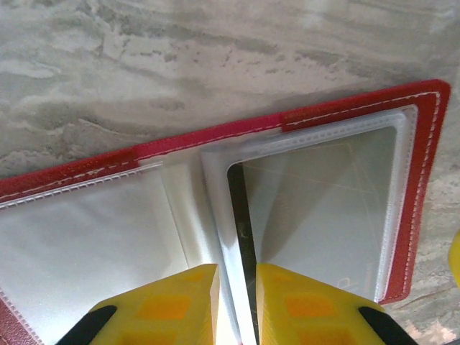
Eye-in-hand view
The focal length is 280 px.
Robot self-check: advance 2.2 cm in gripper direction; still short of the silver card @ column 317, row 215? Return JSON.
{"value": false}
Am I to the right of the silver card @ column 317, row 215, meaning I should slide left? Return JSON.
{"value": false}
vertical offset, wrist-cam image, gripper line to the silver card @ column 317, row 215
Measure in centimeters. No need to be exact. Return JSON. Use signs: + is down.
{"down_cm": -2}
